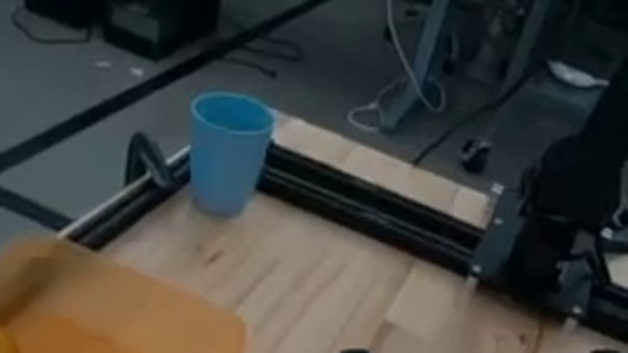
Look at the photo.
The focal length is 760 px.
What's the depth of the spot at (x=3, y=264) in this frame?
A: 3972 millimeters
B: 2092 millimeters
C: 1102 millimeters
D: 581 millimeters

D: 581 millimeters

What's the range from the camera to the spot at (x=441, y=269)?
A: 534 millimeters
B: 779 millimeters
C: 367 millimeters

B: 779 millimeters

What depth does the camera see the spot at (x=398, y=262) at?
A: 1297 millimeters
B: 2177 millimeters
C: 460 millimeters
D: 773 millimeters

D: 773 millimeters

